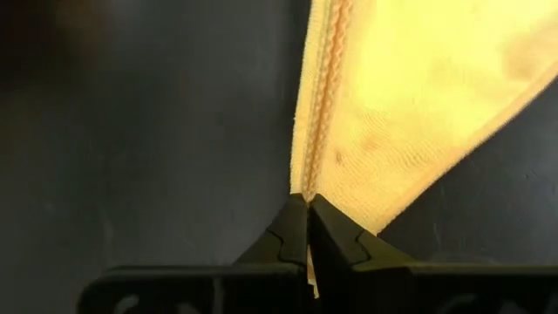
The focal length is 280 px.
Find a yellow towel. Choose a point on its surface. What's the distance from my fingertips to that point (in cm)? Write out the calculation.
Where the fingertips would meet: at (307, 209), depth ≈ 11.0 cm
Yellow towel: at (425, 69), depth ≈ 14.0 cm
Forward = object depth − fingertip depth = 14.0 − 11.0 = 3.0 cm
Right of the fingertips ≈ 6.2 cm
Down from the fingertips ≈ -6.5 cm
Total distance = √(forward² + right² + down²) = √(3.0² + 6.2² + (-6.5)²) = 9.5 cm
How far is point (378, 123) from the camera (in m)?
0.136
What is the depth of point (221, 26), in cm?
16.1
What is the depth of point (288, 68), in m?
0.151
